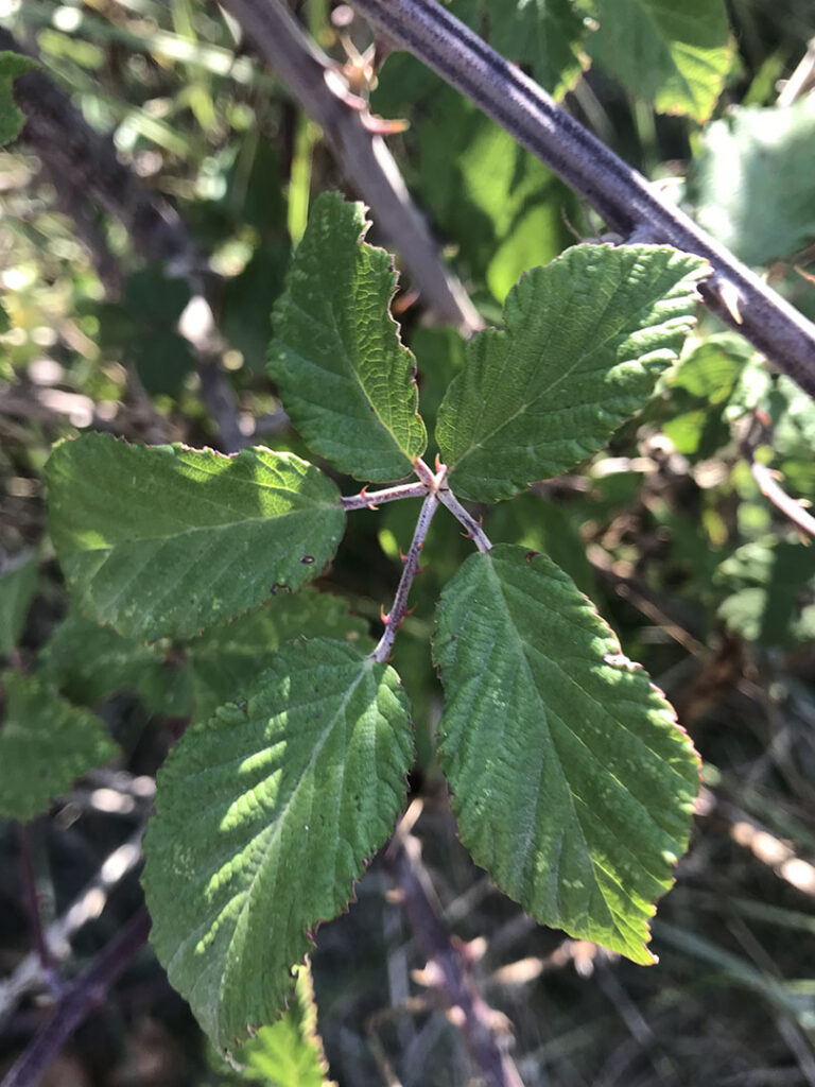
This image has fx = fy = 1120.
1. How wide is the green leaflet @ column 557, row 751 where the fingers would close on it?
3.3 centimeters
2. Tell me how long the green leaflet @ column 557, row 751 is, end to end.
6.2 centimeters
